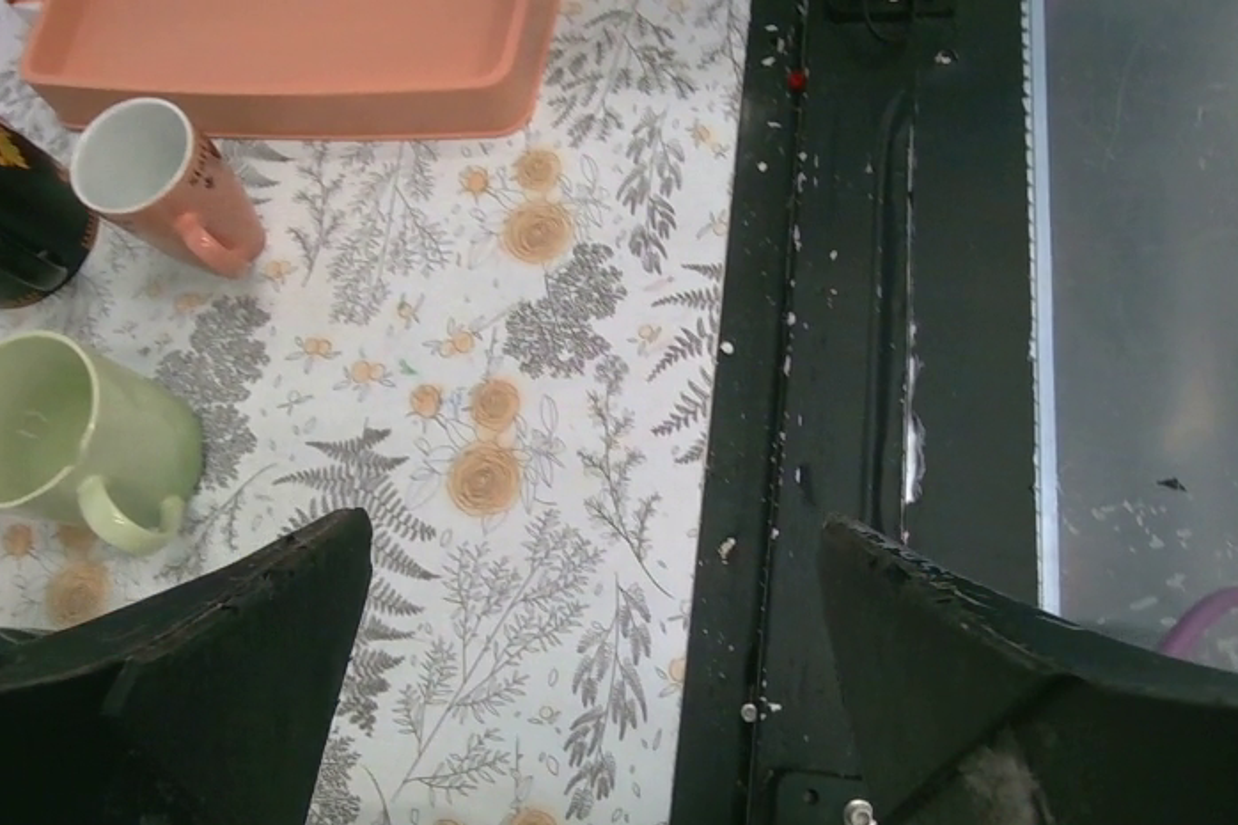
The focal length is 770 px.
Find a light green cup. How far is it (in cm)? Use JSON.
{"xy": [96, 424], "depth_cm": 34.6}
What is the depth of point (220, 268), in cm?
40.5
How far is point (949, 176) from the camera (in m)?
0.405
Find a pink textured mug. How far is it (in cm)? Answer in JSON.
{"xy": [211, 238], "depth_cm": 39.6}
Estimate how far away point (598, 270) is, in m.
0.425
